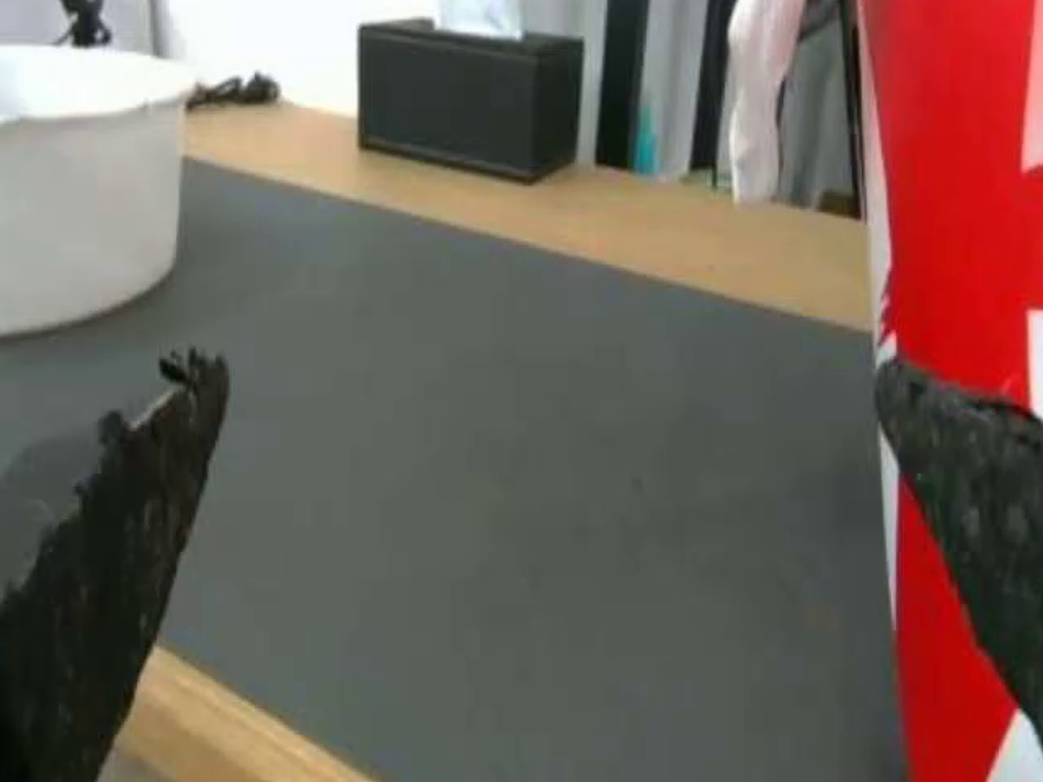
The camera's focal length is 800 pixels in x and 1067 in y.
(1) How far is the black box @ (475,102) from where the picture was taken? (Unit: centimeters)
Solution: Around 75.7 centimeters.
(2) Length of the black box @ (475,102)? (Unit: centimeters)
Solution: It comes to about 22.3 centimeters.
